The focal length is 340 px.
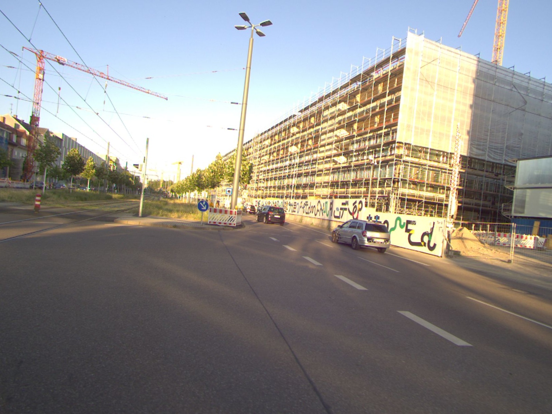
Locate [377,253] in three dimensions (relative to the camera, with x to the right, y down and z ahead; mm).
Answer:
(4993, 2196, 16358)

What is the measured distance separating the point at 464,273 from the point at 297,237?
9579 millimetres

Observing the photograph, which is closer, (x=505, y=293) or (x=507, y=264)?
(x=505, y=293)

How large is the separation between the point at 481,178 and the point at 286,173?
1414 inches

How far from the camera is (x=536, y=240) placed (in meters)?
26.1

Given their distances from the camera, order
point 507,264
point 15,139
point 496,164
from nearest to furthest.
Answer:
1. point 507,264
2. point 496,164
3. point 15,139

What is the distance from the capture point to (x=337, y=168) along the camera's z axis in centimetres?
5134

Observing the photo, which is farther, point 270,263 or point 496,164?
point 496,164

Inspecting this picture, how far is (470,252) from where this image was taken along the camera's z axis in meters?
20.9

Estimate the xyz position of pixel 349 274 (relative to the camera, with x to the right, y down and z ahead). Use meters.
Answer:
(2.02, 1.78, 9.21)

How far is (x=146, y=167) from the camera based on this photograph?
20.7 metres

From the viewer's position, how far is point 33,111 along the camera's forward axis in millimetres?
70252

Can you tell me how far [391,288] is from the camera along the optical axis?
7899 millimetres

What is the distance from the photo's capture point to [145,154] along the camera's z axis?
808 inches

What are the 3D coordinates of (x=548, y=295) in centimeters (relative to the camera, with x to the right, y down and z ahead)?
(838, 261, 1003)

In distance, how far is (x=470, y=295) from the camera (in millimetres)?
8406

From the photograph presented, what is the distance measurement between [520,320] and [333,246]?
423 inches

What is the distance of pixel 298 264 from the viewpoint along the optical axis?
9.93m

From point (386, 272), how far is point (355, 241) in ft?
21.7

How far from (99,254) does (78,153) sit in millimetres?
39115

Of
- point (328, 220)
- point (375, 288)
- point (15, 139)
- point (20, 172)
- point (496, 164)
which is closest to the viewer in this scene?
point (375, 288)

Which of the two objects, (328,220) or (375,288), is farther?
(328,220)

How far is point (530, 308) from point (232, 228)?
14768 mm
